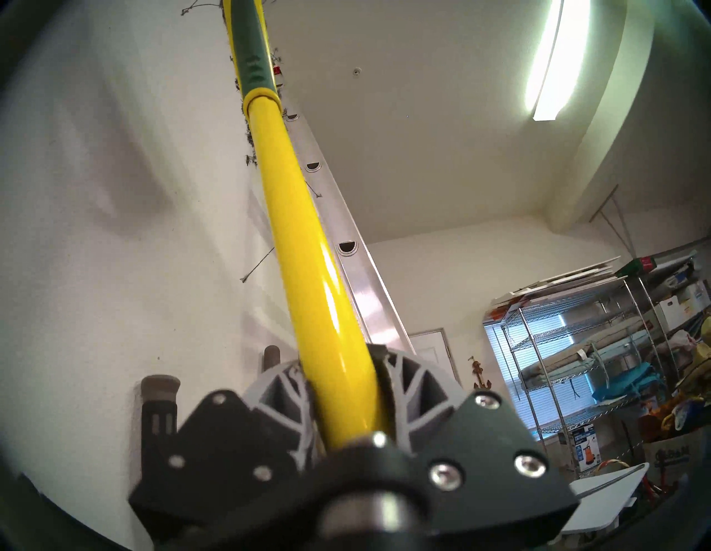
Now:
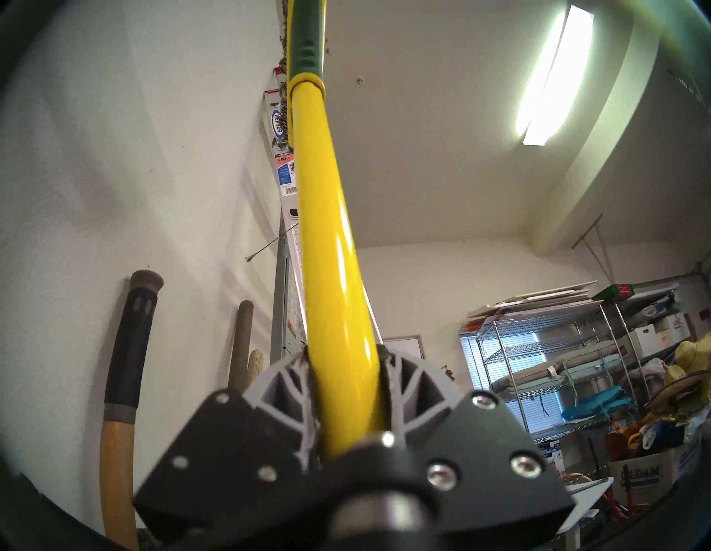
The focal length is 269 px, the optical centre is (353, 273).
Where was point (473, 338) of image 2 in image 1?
[498, 325]
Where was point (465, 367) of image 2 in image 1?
[492, 356]
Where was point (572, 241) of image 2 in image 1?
[589, 214]
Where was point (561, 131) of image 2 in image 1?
[570, 103]
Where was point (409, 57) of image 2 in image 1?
[407, 41]
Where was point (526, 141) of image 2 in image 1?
[536, 117]
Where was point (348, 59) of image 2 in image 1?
[342, 50]
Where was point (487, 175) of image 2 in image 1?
[498, 156]
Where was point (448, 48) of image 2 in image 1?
[447, 28]
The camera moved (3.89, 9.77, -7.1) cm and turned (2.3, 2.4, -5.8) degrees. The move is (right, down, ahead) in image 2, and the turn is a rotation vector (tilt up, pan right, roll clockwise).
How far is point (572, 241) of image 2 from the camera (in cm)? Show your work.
Match in image 1: (589, 214)
Lens distortion: too large to triangulate
Estimated depth ≈ 304.1 cm
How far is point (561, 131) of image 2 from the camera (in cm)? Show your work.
Match in image 1: (570, 103)
Lens distortion: too large to triangulate
Estimated depth ≈ 209.6 cm
